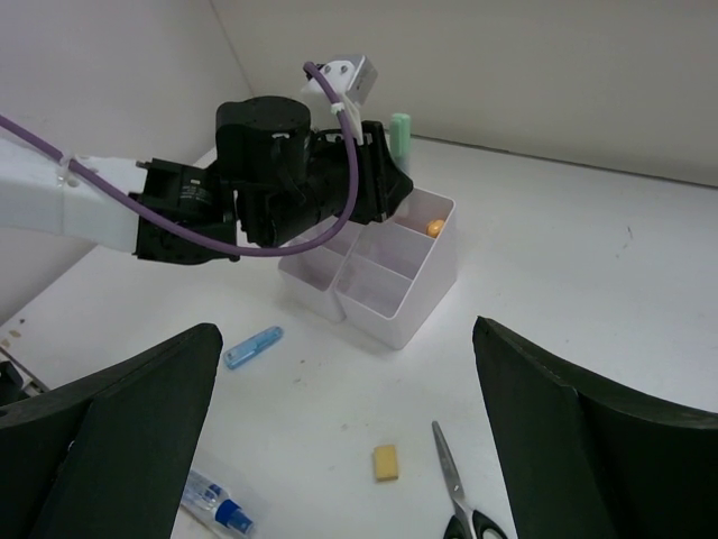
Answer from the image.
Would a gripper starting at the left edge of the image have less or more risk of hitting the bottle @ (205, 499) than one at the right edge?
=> more
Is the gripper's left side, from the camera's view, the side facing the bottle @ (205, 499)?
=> yes
